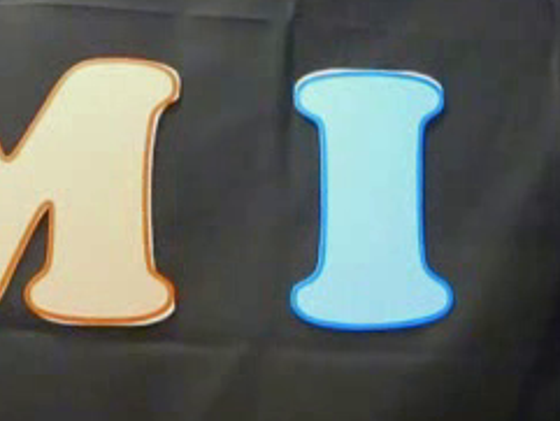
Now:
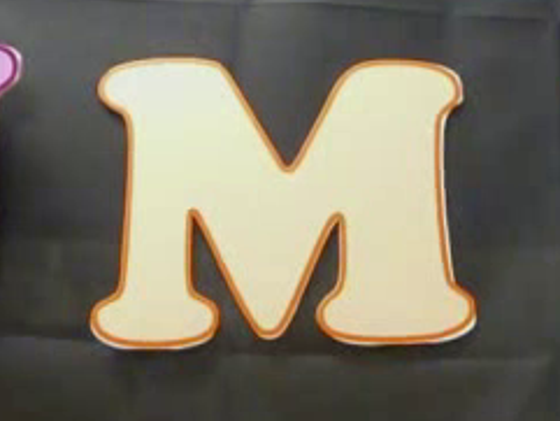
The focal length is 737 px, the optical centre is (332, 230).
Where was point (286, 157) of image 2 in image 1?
[7, 147]
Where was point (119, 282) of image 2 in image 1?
out of view
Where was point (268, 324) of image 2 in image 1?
out of view
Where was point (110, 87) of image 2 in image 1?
out of view
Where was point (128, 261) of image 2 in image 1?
out of view
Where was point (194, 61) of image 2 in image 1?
out of view
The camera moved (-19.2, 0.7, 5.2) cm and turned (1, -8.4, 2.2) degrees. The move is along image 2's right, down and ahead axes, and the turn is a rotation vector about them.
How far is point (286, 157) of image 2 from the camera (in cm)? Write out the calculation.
Same point in image 1: (7, 147)
Lens distortion: too large to triangulate
Depth by eye ≈ 70.8 cm
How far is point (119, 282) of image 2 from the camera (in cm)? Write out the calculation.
Same point in image 1: out of view, so can't triangulate
Depth by eye ≈ 67.3 cm
